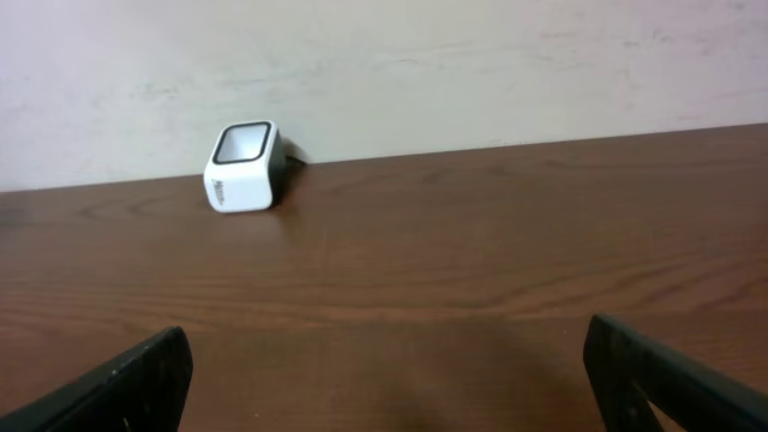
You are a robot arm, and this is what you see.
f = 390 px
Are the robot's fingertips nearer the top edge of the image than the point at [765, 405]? Yes.
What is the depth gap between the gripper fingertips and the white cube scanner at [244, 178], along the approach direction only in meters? Something like 0.379m.
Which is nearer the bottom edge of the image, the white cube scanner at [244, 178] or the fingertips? The fingertips are nearer the bottom of the image than the white cube scanner at [244, 178].
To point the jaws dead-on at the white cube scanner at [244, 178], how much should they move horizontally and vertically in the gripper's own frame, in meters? Move the gripper 0.170m left and 0.086m down.
